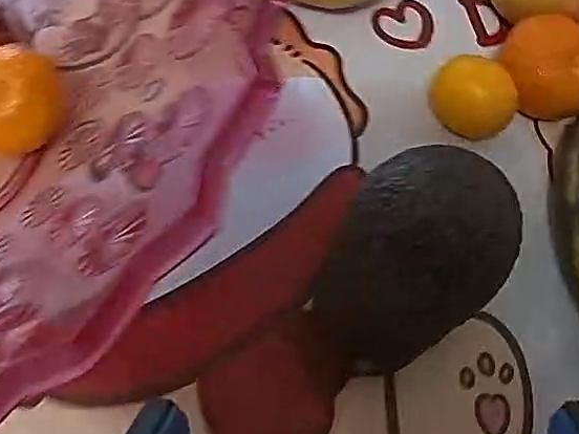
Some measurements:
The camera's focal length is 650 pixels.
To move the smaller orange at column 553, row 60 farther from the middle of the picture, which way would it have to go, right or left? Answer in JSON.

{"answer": "right"}

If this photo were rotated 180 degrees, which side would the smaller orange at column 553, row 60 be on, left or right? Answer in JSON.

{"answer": "left"}

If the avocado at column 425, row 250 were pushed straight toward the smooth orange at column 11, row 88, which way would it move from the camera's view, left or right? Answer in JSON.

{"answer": "left"}

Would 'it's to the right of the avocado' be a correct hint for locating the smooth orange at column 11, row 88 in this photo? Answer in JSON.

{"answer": "no"}

